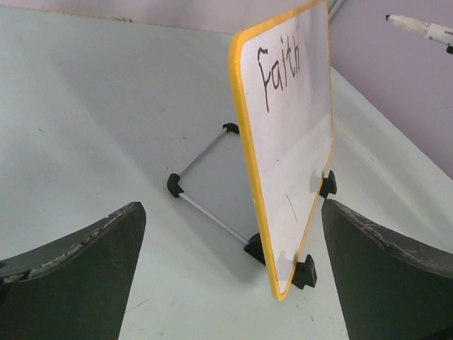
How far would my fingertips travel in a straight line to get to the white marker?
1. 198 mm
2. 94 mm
1. 198 mm
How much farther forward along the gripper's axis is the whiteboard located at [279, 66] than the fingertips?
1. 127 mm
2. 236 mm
1. 127 mm
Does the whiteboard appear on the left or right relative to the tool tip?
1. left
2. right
2. right
